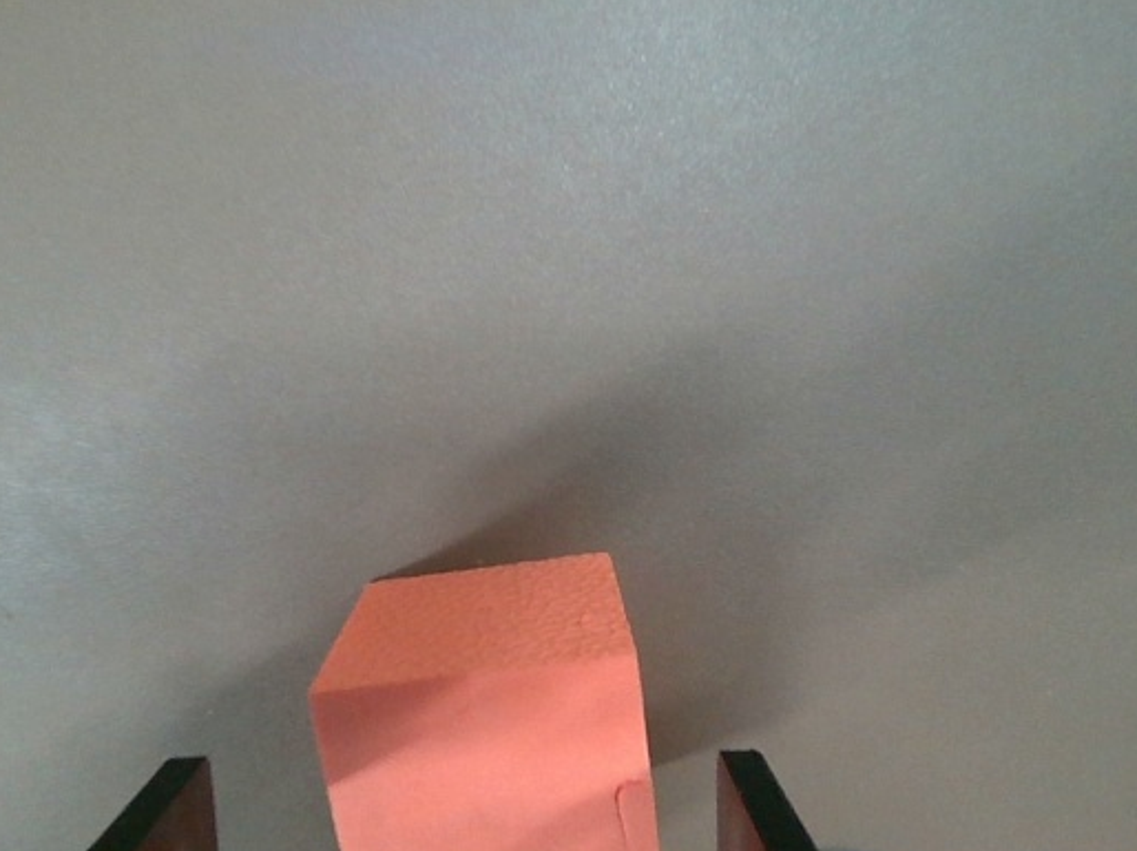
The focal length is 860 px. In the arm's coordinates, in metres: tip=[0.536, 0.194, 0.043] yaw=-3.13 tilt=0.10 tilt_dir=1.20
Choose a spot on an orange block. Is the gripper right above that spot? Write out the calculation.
Orange block: at (478, 695)
Going straight down, the gripper lands at: (469, 765)
Offset right in the image: about 0.003 m
Offset up in the image: about 0.022 m
Image right, in the arm's axes = (cos(yaw), sin(yaw)) = (cos(-3.13), sin(-3.13)) = (-1.000, -0.012)
Image up, in the arm's axes = (-sin(yaw), cos(yaw)) = (0.012, -1.000)
Move = offset right * image right + offset up * image up = 0.003 * (-1.000, -0.012) + 0.022 * (0.012, -1.000) = (-0.003, -0.022) m
Goal = tip + move = (0.536, 0.194) + (-0.003, -0.022) = (0.533, 0.172) m
Length of the move = sqrt((-0.003)^2 + (-0.022)^2) = 0.022 m
Lined up (within 0.02 m)? 0.022 >= 0.02, so no
